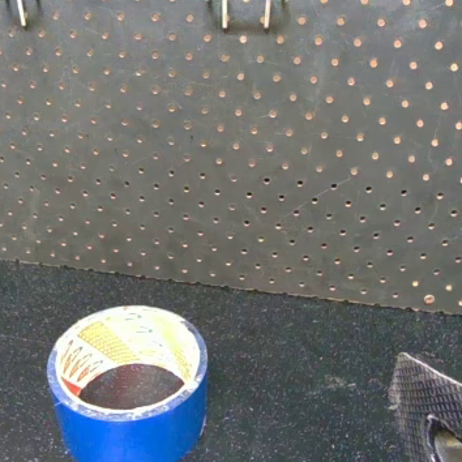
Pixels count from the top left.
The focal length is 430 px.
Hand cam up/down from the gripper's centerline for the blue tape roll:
Down
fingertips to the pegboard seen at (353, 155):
263mm
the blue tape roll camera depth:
224mm
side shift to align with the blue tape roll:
Left by 24mm
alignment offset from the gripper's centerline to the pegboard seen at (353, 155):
Right by 115mm; down by 27mm
